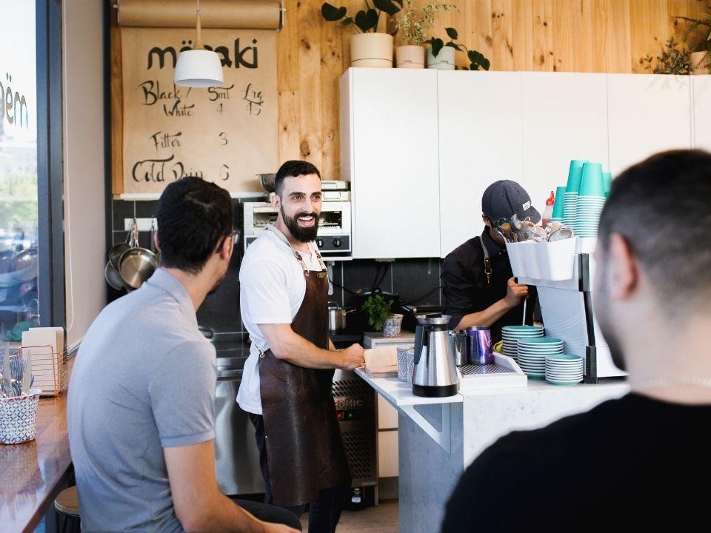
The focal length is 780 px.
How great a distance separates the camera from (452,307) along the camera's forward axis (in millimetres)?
3346

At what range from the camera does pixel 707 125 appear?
15.3ft

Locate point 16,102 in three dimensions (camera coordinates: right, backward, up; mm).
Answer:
(-1206, -2780, 584)

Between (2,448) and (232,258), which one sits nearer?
(2,448)

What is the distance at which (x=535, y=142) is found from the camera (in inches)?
178

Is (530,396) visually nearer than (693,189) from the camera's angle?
No

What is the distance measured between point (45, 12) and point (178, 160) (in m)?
1.47

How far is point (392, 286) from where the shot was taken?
15.7 ft

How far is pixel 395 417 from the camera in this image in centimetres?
415

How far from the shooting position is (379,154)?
14.3 ft

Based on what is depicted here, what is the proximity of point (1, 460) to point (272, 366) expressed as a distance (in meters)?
1.10

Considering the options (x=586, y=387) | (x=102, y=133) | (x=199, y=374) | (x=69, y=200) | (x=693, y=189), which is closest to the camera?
(x=693, y=189)

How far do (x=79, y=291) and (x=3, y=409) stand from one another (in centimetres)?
177

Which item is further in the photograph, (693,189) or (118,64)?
(118,64)

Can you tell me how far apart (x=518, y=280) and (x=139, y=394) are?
1559 mm

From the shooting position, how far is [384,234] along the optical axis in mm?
4396

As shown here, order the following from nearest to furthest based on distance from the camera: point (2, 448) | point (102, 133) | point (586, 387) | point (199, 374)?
point (199, 374) → point (2, 448) → point (586, 387) → point (102, 133)

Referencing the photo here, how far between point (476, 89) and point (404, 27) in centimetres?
58

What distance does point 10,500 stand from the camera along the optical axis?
1.61 meters

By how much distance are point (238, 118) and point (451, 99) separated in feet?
4.09

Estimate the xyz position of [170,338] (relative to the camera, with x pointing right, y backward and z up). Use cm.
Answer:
(-39, -163, -15)

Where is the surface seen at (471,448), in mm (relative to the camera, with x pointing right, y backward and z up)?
(340, -2303, -534)

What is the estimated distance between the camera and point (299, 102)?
4.69m
